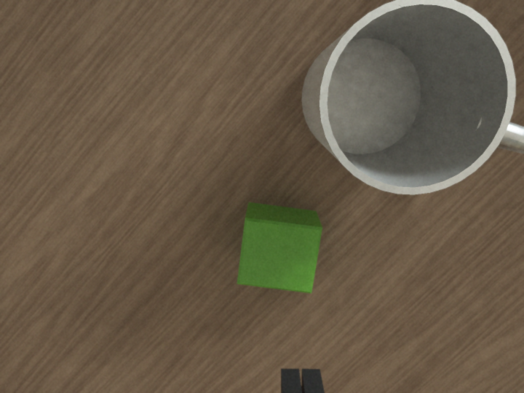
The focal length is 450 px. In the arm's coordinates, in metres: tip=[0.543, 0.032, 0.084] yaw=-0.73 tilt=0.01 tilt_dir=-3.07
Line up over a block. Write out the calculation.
Block: at (279, 247)
Where the gripper would land: (286, 245)
Offset right in the image: about -0.003 m
Offset up in the image: about -0.001 m
Image right, in the arm's axes = (cos(yaw), sin(yaw)) = (cos(-0.73), sin(-0.73)) = (0.745, -0.667)
Image up, in the arm's axes = (-sin(yaw), cos(yaw)) = (0.667, 0.745)
Move = offset right * image right + offset up * image up = -0.003 * (0.745, -0.667) + (-0.001) * (0.667, 0.745) = (-0.003, 0.001) m
Goal = tip + move = (0.543, 0.032) + (-0.003, 0.001) = (0.540, 0.033) m
Distance to move = sqrt((-0.003)^2 + 0.001^2) = 0.003 m
Lined up before the move (within 0.02 m)? 0.003 < 0.02, so yes
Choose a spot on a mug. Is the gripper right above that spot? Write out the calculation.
Mug: at (414, 96)
Where the gripper would land: (286, 245)
Offset right in the image: about 0.078 m
Offset up in the image: about 0.083 m
Image right, in the arm's axes = (cos(yaw), sin(yaw)) = (cos(-0.73), sin(-0.73)) = (0.745, -0.667)
Image up, in the arm's axes = (-sin(yaw), cos(yaw)) = (0.667, 0.745)
Move = offset right * image right + offset up * image up = 0.078 * (0.745, -0.667) + 0.083 * (0.667, 0.745) = (0.113, 0.010) m
Goal = tip + move = (0.543, 0.032) + (0.113, 0.010) = (0.656, 0.042) m
Distance to move = sqrt(0.113^2 + 0.010^2) = 0.113 m
Lined up (within 0.02 m)? 0.113 >= 0.02, so no
